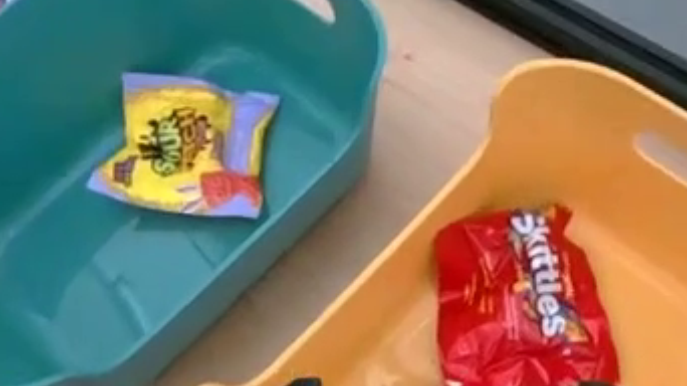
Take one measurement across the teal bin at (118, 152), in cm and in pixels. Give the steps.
True span ~ 15.4 cm
Edge pixels: (3, 6), (234, 300)
Apparent span = sqrt((234 - 3)**2 + (300 - 6)**2) = 374 px
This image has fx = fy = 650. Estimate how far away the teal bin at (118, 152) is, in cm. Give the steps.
Distance = focal length * true span / apparent span = 650 * 15.4 / 374 = 26.8 cm
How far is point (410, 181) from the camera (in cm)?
31.2
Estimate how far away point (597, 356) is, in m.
0.261
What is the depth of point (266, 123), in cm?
31.8
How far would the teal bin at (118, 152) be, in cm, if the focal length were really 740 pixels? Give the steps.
Distance = focal length * true span / apparent span = 740 * 15.4 / 374 = 30.5 cm
